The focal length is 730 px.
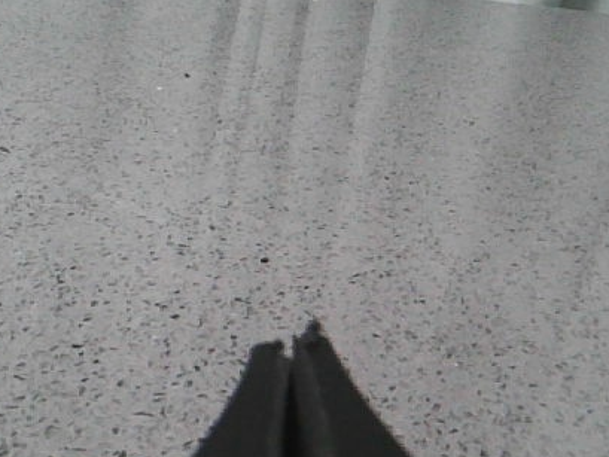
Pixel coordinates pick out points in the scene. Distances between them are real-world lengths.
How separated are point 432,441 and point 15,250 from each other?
149 mm

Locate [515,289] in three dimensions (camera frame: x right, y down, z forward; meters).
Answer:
(0.076, 0.022, 0.264)

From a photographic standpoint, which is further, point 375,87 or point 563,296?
point 375,87

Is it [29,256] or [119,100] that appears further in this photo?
[119,100]

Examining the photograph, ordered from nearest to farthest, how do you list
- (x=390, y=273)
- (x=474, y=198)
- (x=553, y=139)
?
(x=390, y=273)
(x=474, y=198)
(x=553, y=139)

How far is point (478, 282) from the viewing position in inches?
10.43

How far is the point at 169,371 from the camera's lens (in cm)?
21.0

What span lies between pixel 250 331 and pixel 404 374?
4.8 centimetres

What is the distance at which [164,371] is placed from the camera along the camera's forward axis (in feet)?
0.69

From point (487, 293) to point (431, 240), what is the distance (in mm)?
35

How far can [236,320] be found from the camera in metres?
0.23

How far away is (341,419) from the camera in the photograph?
88mm

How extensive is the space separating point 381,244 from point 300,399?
0.19 meters

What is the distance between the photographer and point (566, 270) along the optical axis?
27.8cm

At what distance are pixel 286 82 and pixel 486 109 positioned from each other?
113mm

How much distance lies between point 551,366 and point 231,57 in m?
0.28

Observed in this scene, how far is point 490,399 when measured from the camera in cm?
21.6

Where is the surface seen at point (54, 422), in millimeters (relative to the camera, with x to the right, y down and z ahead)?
(-64, 50, 191)

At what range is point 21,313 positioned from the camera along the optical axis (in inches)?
8.76

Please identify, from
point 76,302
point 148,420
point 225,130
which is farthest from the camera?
point 225,130

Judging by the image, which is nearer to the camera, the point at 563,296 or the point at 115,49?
the point at 563,296

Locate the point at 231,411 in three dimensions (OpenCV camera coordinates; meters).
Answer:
(-0.009, 0.022, 0.091)

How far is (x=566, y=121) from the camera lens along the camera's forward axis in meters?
0.41
